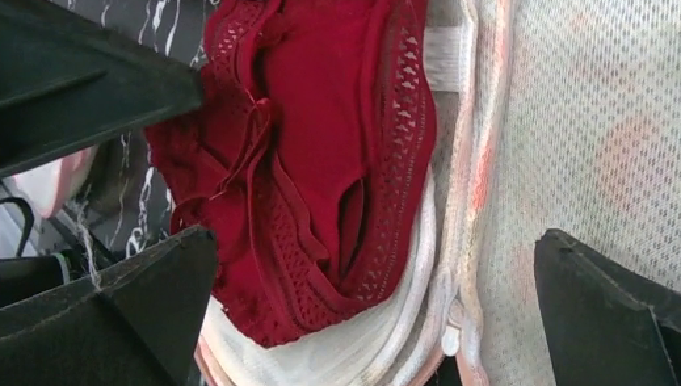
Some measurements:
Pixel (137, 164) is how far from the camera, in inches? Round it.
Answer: Somewhere near 17 in.
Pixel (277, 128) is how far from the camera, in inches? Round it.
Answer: Somewhere near 9 in.
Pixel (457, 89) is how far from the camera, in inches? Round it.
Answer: Somewhere near 8 in.
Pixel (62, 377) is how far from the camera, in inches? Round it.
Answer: Somewhere near 3 in.
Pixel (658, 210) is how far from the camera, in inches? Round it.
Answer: Somewhere near 6 in.
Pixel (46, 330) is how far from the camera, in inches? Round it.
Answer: Somewhere near 3 in.
